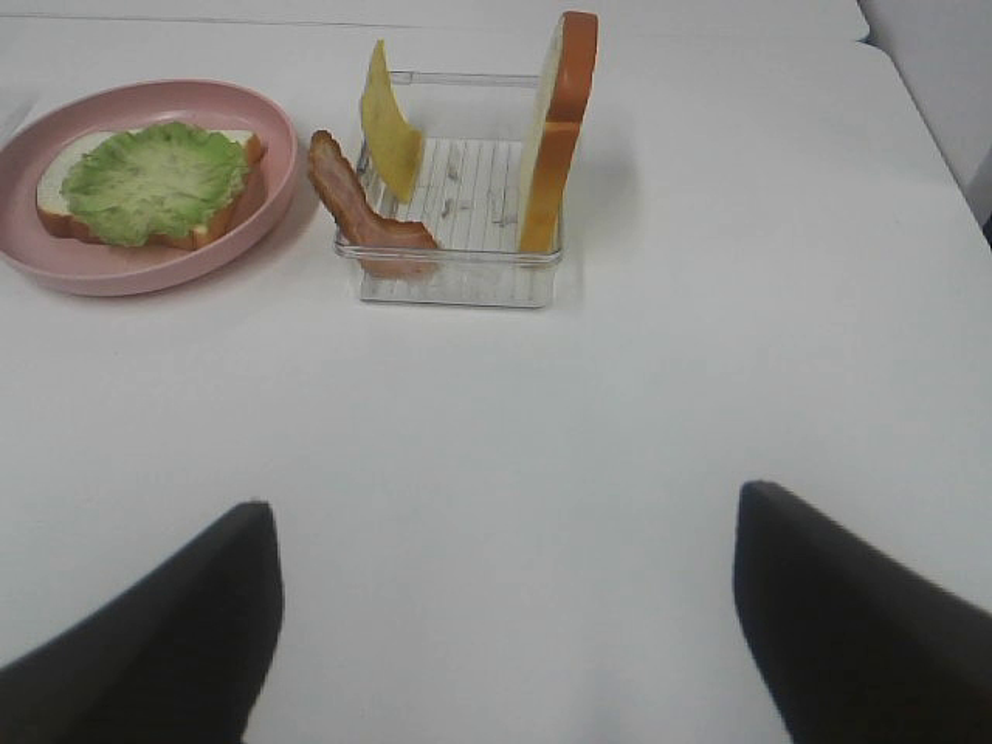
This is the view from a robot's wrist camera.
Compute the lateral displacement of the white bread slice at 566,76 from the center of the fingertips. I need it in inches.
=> 1.7 in to the right
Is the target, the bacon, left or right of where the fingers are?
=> left
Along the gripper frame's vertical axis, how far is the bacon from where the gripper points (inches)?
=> 0.2 in up
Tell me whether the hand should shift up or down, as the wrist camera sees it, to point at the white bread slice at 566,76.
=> up
